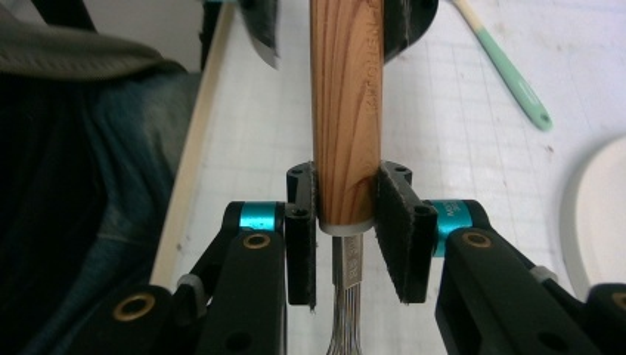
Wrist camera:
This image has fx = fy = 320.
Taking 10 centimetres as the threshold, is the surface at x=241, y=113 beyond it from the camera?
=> Yep
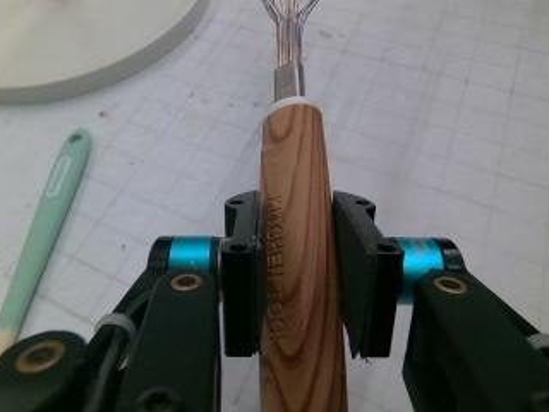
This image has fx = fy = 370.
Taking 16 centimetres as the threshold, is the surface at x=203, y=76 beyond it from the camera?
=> Yep
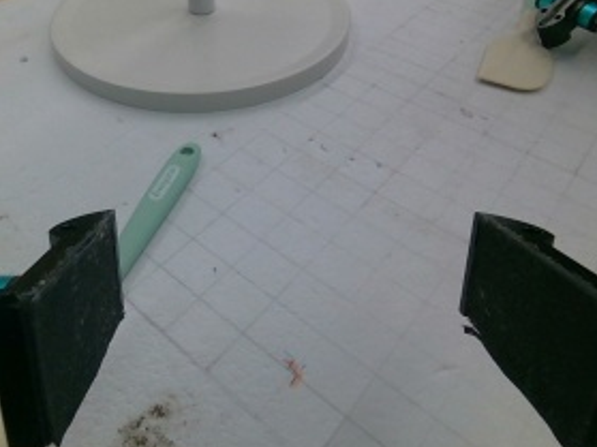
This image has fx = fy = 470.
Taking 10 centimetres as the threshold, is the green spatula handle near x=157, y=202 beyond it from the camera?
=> Yep
